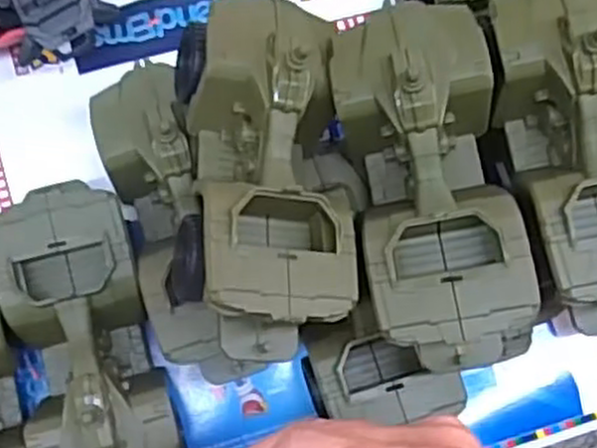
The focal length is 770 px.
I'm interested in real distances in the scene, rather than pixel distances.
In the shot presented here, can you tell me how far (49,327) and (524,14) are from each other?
306mm

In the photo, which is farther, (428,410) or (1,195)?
(1,195)

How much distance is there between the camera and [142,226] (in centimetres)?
47.8

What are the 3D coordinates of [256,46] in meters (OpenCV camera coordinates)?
(-0.021, -0.090, 0.394)

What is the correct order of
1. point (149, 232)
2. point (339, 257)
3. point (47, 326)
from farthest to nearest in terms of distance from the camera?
1. point (149, 232)
2. point (47, 326)
3. point (339, 257)

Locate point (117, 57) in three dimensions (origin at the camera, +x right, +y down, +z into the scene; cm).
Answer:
(-12.3, -11.3, 52.1)

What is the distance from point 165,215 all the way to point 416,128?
0.168 m

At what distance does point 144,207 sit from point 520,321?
235 millimetres

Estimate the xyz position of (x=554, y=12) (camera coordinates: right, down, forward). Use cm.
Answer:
(13.1, -10.8, 40.4)

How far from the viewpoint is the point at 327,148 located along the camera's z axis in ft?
1.489

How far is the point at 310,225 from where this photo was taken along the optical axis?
0.406 metres

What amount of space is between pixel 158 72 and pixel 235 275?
0.512ft

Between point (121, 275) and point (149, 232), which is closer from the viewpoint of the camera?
point (121, 275)

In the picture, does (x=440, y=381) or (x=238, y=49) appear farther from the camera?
(x=440, y=381)

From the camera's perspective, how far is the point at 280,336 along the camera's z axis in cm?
39.4

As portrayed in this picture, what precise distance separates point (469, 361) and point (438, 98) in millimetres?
138

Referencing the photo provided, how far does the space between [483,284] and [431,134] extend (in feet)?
0.256

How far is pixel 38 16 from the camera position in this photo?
460 millimetres

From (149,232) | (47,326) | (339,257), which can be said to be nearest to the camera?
(339,257)

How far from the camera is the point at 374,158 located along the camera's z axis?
435 millimetres

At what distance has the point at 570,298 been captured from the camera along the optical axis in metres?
0.384

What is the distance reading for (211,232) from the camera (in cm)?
36.1

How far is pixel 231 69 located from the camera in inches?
15.29
